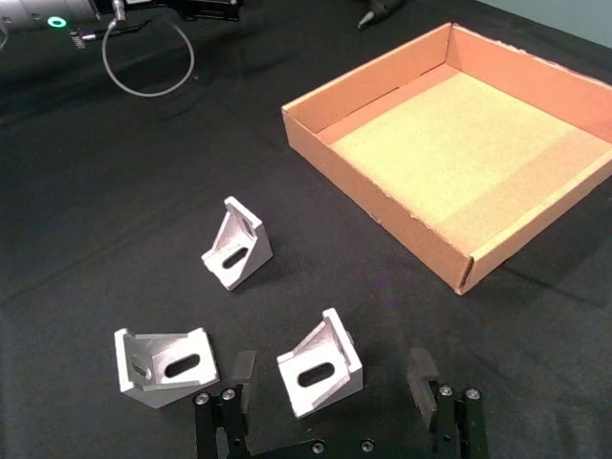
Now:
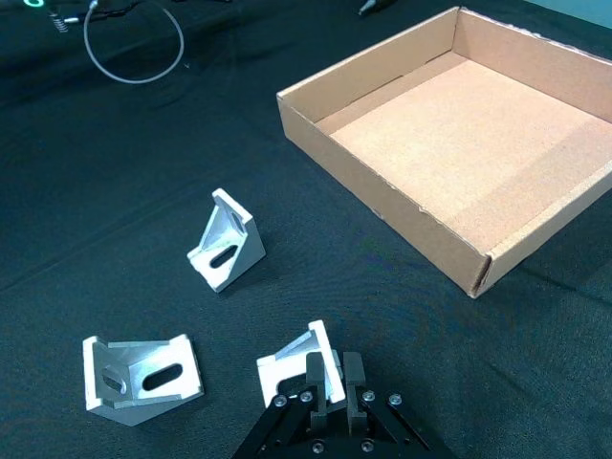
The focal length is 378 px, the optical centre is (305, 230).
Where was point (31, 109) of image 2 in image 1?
[49, 119]
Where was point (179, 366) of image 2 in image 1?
[197, 356]
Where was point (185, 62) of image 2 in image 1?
[194, 74]
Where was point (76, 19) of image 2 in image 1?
[94, 36]
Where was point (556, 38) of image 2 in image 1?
[540, 54]
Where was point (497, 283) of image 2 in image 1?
[482, 281]
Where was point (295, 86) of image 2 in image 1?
[298, 100]
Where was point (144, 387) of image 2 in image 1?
[166, 374]
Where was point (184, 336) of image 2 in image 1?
[200, 329]
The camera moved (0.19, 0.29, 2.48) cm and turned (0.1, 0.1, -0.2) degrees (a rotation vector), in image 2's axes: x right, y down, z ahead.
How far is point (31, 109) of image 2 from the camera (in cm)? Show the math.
Match in image 1: (49, 119)
Lens distortion: small
With the camera's turn undone = (49, 119) rotated by (-0.1, -0.1, 0.2) degrees = (49, 119)
Disparity in x = 49 - 31 = 18 px
Pixels from centre = 49 - 305 = -256 px
Depth = (focal length × move right - pixels from centre × move ahead) / disparity = (378 × 0.19 - (-256) × 2.48) / 18 = (71.82 - (-634.88)) / 18 = 706.7 / 18 = 39.3 cm
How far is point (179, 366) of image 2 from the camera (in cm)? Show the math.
Match in image 1: (197, 356)
Lens distortion: small
With the camera's turn undone = (197, 356) rotated by (-0.1, -0.1, 0.2) degrees = (196, 356)
Disparity in x = 196 - 179 = 17 px
Pixels from centre = 196 - 305 = -109 px
Depth = (focal length × move right - pixels from centre × move ahead) / disparity = (378 × 0.19 - (-109) × 2.48) / 17 = (71.82 - (-270.32)) / 17 = 342.14 / 17 = 20.1 cm
